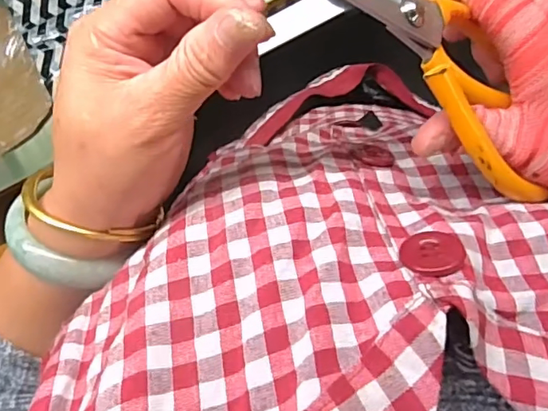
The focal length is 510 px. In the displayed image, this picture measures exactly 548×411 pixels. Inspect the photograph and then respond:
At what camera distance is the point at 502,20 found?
8.12 inches

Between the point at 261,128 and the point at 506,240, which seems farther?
the point at 261,128

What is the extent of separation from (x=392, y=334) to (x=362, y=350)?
0.01m

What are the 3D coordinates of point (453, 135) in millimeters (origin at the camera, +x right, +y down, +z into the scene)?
(75, -30, 212)

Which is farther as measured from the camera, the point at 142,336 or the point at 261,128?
the point at 261,128

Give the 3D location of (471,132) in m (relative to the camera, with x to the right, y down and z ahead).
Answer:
(0.081, -0.030, 0.208)

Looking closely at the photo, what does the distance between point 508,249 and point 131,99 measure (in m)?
0.16

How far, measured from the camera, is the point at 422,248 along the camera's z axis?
195 millimetres

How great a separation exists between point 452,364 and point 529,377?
0.080 feet

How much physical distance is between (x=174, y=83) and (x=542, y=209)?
164 mm

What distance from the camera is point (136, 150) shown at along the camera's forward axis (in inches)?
7.28

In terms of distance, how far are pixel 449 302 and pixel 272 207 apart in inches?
3.12

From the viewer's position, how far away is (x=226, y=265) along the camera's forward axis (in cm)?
19.9

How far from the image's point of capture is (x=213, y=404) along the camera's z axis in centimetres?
17.3

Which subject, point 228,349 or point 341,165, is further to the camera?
point 341,165

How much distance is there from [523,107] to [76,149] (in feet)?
0.61

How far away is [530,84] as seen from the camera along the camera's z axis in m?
0.21

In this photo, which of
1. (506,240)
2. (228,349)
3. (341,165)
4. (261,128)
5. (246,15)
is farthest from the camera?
(261,128)

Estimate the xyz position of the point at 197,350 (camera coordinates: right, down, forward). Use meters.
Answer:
(-0.026, 0.049, 0.182)

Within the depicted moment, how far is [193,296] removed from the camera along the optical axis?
0.19 meters

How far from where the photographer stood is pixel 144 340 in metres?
0.18

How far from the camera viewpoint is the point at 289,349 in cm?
17.9

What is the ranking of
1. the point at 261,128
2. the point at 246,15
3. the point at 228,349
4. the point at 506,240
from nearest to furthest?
1. the point at 246,15
2. the point at 228,349
3. the point at 506,240
4. the point at 261,128
